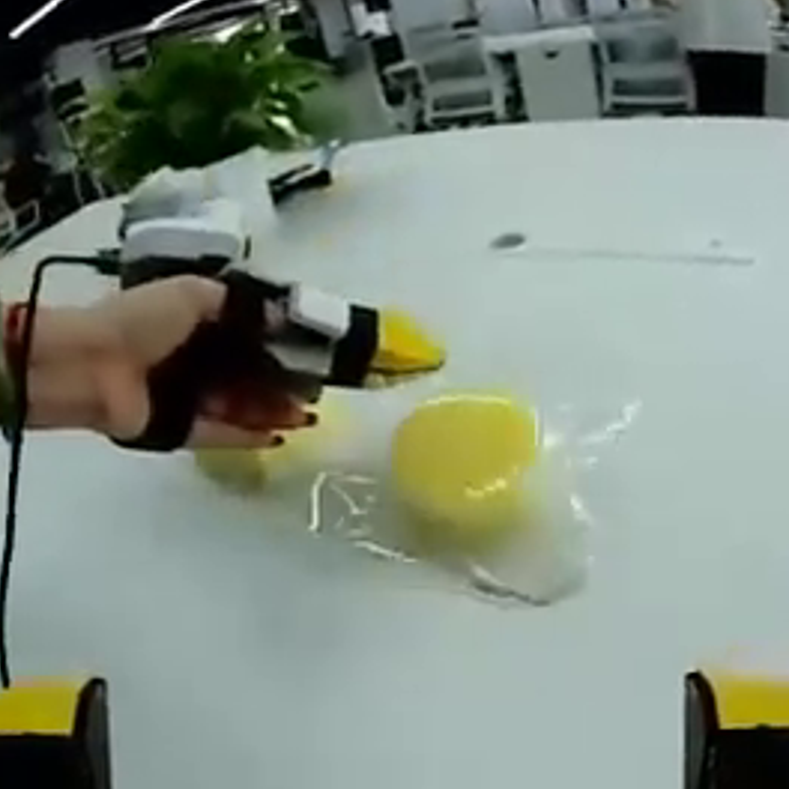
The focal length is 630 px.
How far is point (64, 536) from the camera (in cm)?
41.3
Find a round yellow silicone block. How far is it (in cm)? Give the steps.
Pixel: (467, 446)
Edges: (466, 395), (466, 539)
Apparent size = 539 − 395 = 144 px
True size ≈ 7.7 cm
Distance = focal length × true size ÷ apparent size = 630 × 7.7 ÷ 144 = 33.7 cm
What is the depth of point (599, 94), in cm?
279.4
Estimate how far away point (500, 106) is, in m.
3.051
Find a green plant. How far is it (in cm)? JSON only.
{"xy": [201, 103], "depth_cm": 73.5}
